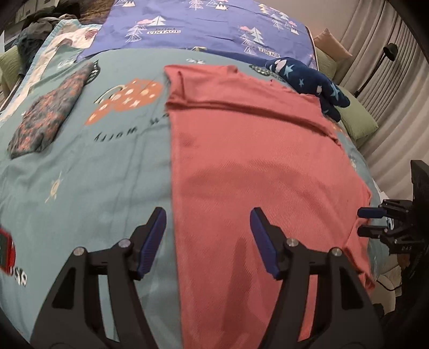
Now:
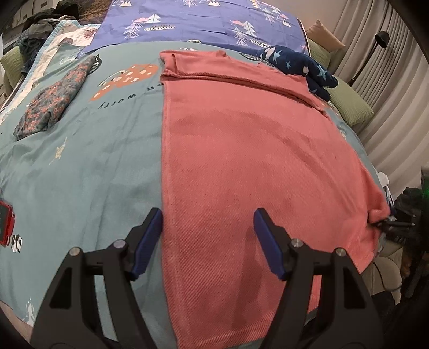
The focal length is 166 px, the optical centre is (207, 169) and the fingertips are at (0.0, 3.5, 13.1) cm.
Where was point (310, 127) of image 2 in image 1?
[325, 168]
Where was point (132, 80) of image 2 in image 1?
[132, 102]
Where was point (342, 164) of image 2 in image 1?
[352, 207]
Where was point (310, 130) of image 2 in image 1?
[326, 173]
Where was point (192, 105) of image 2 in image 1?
[206, 152]
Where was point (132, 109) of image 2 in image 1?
[133, 150]
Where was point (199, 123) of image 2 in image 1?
[211, 175]
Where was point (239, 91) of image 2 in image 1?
[256, 125]
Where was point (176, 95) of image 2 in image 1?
[185, 135]
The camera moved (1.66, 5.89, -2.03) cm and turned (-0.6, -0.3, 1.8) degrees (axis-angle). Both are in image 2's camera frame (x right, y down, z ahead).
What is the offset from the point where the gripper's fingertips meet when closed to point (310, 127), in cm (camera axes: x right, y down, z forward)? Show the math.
Same point in image 1: (325, 168)
Lens distortion: too large to triangulate
Depth: about 22.8 cm
Right of the camera: about 17.0 cm
Down from the camera: about -6.9 cm
Offset = (right, down, depth) - fingertips = (17.0, -6.9, 22.8) - (0.0, 3.5, 13.1) = (17.0, -10.4, 9.7) cm
Between the fingers? no
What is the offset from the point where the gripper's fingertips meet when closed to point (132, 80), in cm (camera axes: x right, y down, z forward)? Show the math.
Same point in image 1: (132, 102)
Lens distortion: too large to triangulate
Depth: about 24.6 cm
Right of the camera: about -13.6 cm
Down from the camera: about -16.2 cm
Offset = (right, down, depth) - fingertips = (-13.6, -16.2, 24.6) - (0.0, 3.5, 13.1) = (-13.6, -19.7, 11.5) cm
Between the fingers? no
